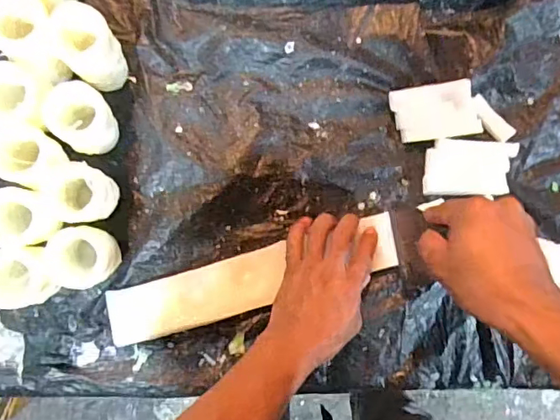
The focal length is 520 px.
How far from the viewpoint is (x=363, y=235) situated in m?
0.56

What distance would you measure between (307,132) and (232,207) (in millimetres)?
120

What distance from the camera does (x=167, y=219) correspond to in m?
0.56

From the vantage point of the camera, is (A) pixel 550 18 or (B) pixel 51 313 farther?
(A) pixel 550 18

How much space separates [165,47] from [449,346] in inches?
18.14

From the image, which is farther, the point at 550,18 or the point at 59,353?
the point at 550,18

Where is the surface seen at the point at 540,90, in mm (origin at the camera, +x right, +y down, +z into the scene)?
(309, -142, 618)

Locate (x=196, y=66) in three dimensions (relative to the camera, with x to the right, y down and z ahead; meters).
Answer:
(-0.092, -0.158, 0.574)

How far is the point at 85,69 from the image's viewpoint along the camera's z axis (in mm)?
486

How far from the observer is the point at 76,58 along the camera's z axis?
47.5 centimetres

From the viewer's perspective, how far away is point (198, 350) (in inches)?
22.39

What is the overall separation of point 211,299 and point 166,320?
52mm

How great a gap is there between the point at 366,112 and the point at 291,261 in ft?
0.64

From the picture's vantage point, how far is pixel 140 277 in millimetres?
561

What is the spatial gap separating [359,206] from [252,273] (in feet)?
0.47

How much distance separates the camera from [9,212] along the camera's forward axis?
1.453ft

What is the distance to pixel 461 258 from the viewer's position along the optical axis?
404 mm

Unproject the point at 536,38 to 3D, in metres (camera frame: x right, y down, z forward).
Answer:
(0.302, -0.202, 0.611)

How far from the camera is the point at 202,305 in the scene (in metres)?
0.56

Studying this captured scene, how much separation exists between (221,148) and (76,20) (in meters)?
0.18
